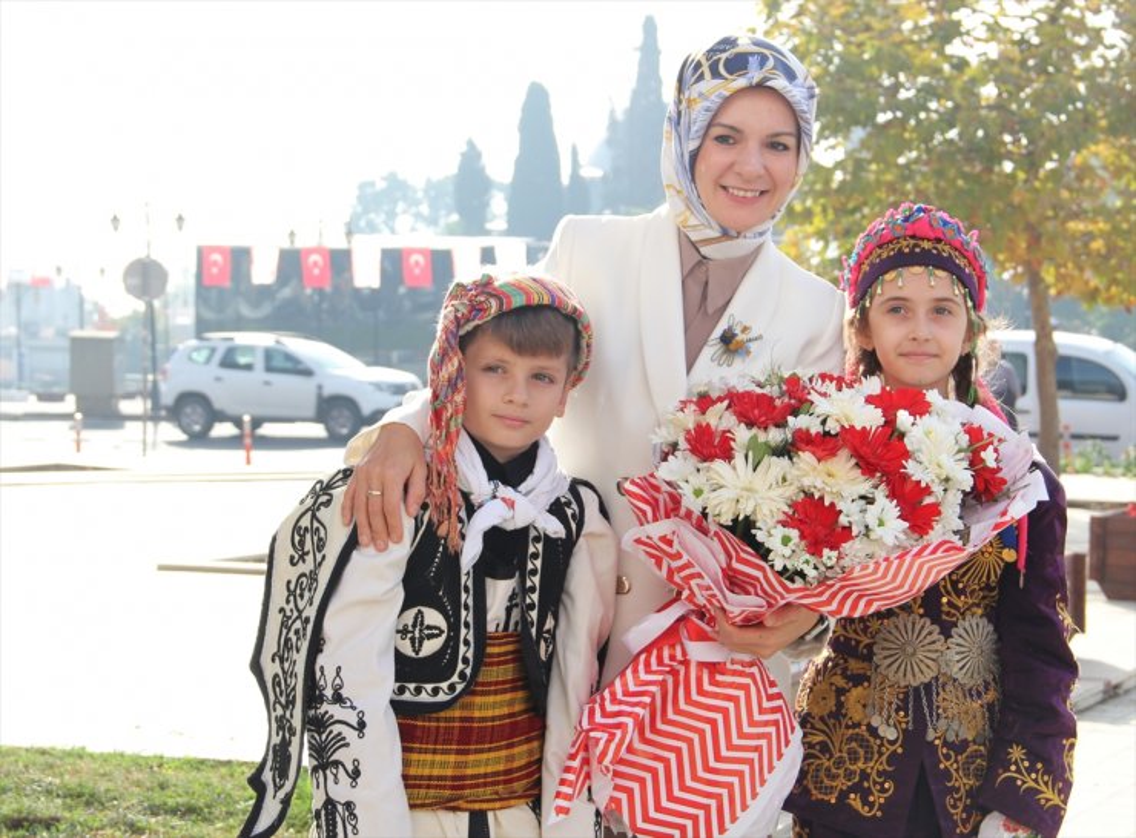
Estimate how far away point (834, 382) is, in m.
3.07
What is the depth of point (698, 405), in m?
3.08
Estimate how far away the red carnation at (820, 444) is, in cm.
284.8
